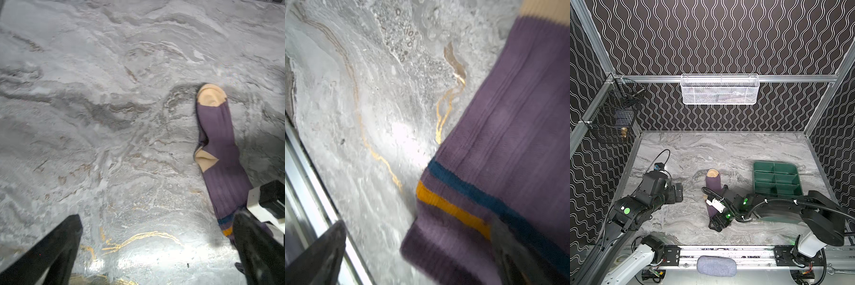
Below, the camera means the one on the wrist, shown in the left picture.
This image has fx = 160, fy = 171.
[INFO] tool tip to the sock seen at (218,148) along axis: 24 centimetres
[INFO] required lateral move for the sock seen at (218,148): right
